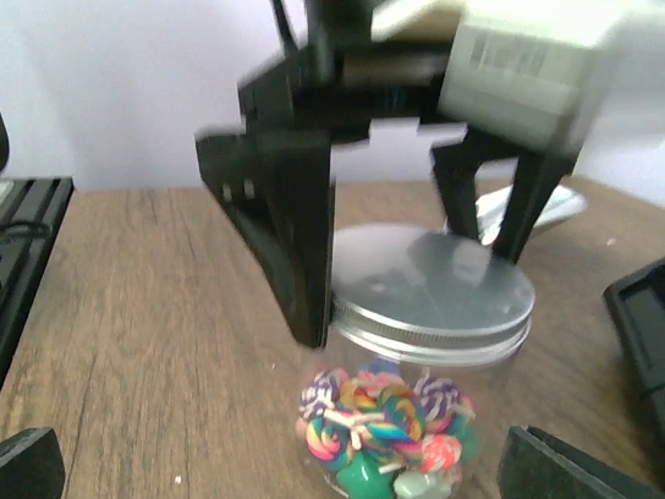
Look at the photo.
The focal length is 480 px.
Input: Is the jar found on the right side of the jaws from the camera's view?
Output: Yep.
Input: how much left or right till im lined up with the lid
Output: 52 millimeters right.
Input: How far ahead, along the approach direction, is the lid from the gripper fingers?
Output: 81 millimeters.
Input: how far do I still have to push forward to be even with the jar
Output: 67 millimeters.
